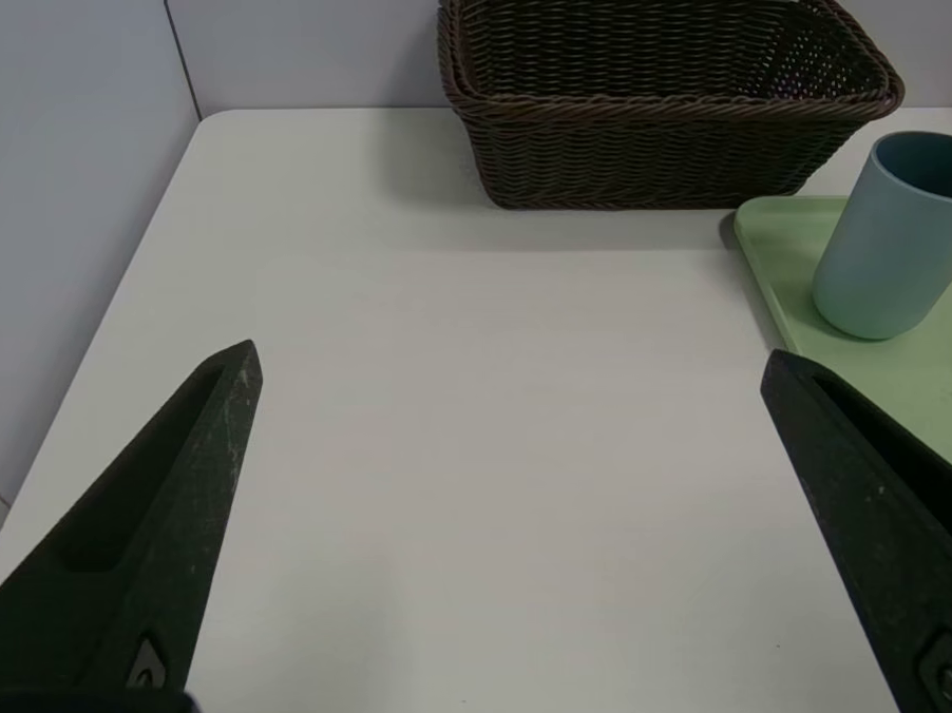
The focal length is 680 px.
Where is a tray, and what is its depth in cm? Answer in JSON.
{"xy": [944, 422], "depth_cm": 37.2}
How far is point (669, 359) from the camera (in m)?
0.410
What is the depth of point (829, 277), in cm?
40.9
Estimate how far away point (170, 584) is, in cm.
8.3
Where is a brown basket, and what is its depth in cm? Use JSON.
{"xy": [661, 107], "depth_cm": 41.2}
